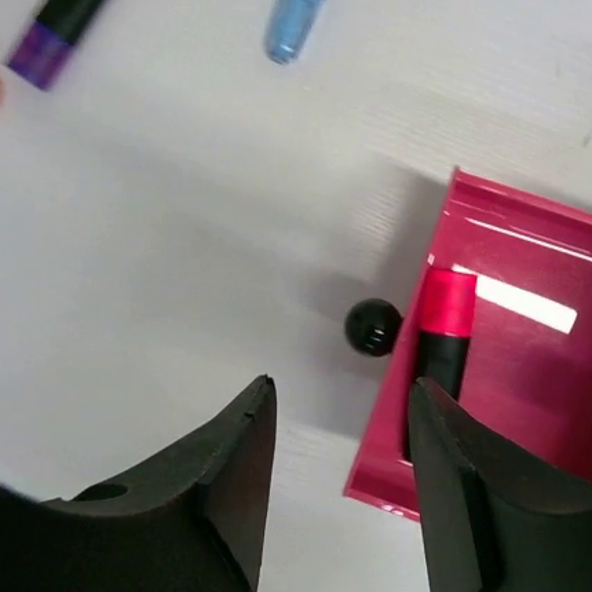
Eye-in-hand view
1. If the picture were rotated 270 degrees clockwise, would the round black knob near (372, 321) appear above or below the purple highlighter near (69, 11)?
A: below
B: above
B
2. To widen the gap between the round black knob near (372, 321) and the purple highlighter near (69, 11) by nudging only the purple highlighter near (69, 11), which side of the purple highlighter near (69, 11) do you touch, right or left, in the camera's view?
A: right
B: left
A
